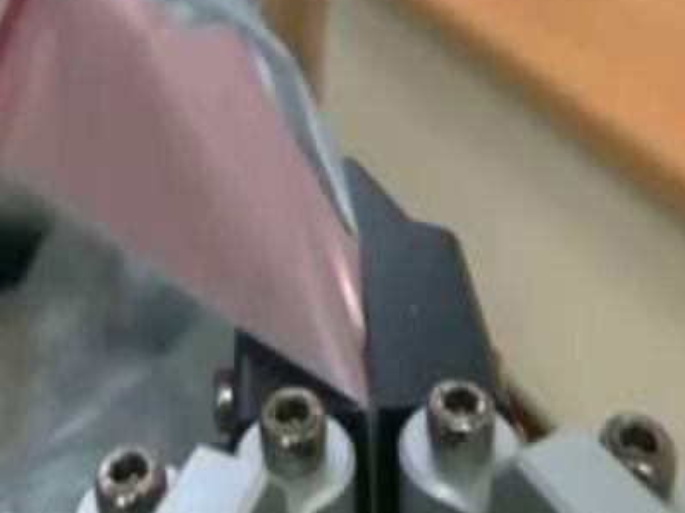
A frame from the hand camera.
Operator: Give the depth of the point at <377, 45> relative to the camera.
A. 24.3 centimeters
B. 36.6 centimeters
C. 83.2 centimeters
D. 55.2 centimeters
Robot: D
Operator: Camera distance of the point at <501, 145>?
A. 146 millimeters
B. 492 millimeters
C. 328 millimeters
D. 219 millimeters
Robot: B
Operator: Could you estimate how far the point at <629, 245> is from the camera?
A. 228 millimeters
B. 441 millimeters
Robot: B
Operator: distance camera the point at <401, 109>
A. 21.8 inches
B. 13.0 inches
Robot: A
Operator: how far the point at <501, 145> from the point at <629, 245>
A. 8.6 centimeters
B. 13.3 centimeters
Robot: A
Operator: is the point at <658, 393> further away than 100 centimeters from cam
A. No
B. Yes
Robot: A
